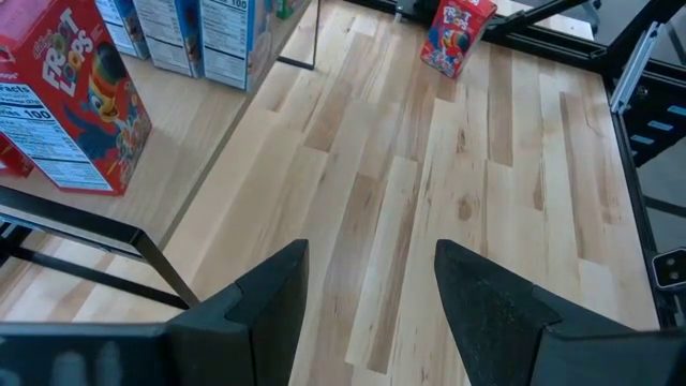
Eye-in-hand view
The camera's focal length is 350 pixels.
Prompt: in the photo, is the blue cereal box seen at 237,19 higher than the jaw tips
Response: Yes.

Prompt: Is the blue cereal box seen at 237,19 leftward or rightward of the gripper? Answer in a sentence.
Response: From the hand's current position, the blue cereal box seen at 237,19 is to the left.

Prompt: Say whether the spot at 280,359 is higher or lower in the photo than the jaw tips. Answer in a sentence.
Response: The spot at 280,359 is lower in the photo.

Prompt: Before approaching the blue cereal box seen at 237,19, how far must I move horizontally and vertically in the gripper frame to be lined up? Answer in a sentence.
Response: Move the gripper 93 millimeters to the left and 92 millimeters up.

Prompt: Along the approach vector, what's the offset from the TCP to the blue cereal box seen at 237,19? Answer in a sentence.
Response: The fingertips would draw level with the blue cereal box seen at 237,19 after a forward move of 198 millimeters.

